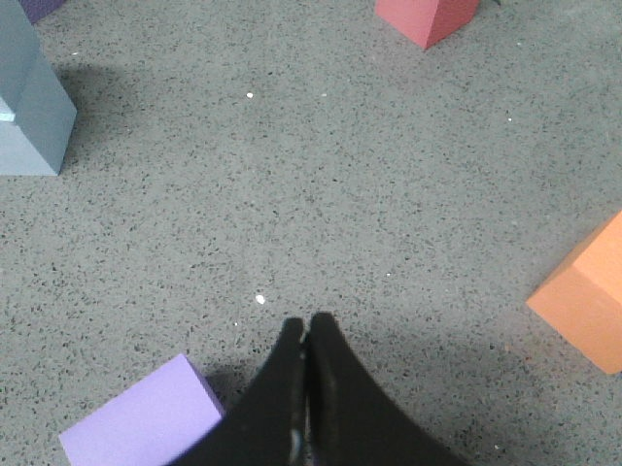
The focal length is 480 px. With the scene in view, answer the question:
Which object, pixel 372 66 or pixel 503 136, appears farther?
pixel 372 66

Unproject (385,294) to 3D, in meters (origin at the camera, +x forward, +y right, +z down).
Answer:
(0.303, 0.049, 0.046)

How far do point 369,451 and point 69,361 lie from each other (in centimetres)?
26.5

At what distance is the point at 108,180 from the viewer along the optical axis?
339mm

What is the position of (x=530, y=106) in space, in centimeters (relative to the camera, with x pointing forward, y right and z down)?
(37.9, 17.5, -9.1)

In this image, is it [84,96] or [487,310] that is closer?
[487,310]

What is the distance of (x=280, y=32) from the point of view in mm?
412

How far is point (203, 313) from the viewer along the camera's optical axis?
0.967 ft

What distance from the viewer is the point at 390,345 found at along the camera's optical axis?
0.288 m

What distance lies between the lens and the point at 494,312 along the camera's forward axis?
0.299 m

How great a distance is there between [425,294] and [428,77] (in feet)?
0.616

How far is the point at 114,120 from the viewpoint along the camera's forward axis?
14.31 inches

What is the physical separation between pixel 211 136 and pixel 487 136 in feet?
0.683

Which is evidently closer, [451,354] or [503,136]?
[451,354]

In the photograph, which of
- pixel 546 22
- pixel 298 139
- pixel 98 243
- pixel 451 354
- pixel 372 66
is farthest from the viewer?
pixel 546 22

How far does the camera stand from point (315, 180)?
1.122 feet

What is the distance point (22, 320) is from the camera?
29.1cm

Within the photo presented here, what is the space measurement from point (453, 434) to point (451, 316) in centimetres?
6.7

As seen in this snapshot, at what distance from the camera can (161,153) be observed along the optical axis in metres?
0.350

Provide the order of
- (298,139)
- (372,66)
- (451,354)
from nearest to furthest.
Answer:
(451,354)
(298,139)
(372,66)

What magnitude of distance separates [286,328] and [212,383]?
190 millimetres

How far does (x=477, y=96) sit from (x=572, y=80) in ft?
0.273

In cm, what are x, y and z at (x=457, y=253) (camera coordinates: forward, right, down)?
(31.7, 9.9, 2.1)
